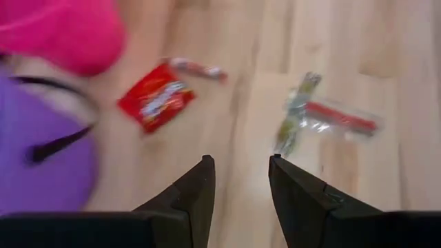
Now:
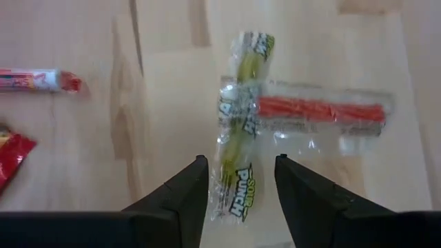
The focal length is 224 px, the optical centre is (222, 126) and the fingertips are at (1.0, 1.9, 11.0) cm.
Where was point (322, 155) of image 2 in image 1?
[335, 138]
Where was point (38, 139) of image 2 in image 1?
[198, 95]
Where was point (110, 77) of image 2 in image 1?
[238, 77]
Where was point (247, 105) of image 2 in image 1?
[300, 104]
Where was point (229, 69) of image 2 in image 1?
[295, 85]
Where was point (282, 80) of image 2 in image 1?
[321, 96]
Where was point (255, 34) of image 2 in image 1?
[313, 73]
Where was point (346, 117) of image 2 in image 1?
[352, 123]
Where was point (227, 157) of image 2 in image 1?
[285, 125]
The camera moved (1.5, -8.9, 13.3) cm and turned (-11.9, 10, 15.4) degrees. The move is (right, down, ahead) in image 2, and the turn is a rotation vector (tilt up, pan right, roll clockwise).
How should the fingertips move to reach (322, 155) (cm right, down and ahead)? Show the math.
Same point in image 1: (335, 138)
Lens distortion: small
Without the rotation = (335, 138) rotated by (11.9, -10, -15.4) degrees = (285, 68)
Shift in y = 68 − 155 = -87 px
Pixels from centre = 68 − 126 = -58 px
Depth = (focal length × move down − pixels from centre × move ahead) ÷ shift = (224 × (-8.9) − (-58) × 13.3) ÷ (-87) = (-1993.6 − (-771.4)) ÷ (-87) = -1222.2 ÷ (-87) = 14.0 cm
Right of the camera = (x − centre x) × depth ÷ focal length = (322 − 222) × 14.0 ÷ 224 = 6.2 cm
Down from the camera = (y − centre y) × depth ÷ focal length = (155 − 126) × 14.0 ÷ 224 = 1.8 cm
Offset = (right, down, depth) − fingertips = (6.2, 1.8, 14.0) − (1.0, 1.9, 11.0) = (5.2, -0.1, 3.0) cm
Is that point where the fingertips would close? no
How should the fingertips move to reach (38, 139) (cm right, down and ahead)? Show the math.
Same point in image 1: (198, 95)
Lens distortion: small
Without the rotation = (198, 95) rotated by (11.9, -10, -15.4) degrees = (141, 58)
Shift in x = 141 − 38 = 103 px
Pixels from centre = 141 − 222 = -81 px
Depth = (focal length × move right − pixels from centre × move ahead) ÷ shift = (224 × 1.5 − (-81) × 13.3) ÷ 103 = (336 − (-1077.3)) ÷ 103 = 1413.3 ÷ 103 = 13.7 cm
Right of the camera ≈ -11.4 cm
Down from the camera ≈ 0.8 cm
Offset = (right, down, depth) − fingertips = (-11.4, 0.8, 13.7) − (1.0, 1.9, 11.0) = (-12.4, -1.1, 2.7) cm
Is that point where the fingertips would close? no
